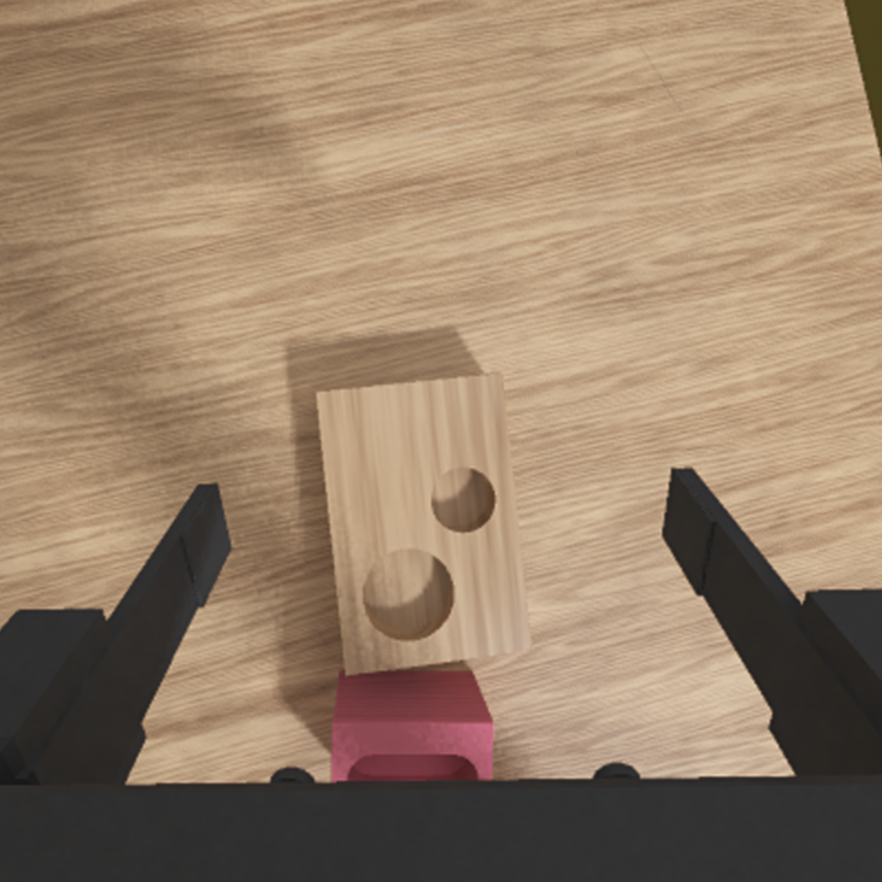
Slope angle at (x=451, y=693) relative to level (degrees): 90
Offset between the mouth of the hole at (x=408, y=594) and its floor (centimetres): 1.6
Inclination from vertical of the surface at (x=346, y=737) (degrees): 90
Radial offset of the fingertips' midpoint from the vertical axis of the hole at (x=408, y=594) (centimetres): 5.8
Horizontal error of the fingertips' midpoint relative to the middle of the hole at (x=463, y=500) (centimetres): 3.1
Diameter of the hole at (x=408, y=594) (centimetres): 4.2
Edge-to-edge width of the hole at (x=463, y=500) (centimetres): 3.0
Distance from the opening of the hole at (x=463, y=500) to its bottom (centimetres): 1.8
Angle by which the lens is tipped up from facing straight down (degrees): 7
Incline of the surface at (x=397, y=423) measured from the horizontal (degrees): 0
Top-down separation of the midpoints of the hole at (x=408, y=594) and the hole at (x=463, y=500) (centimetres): 4.9
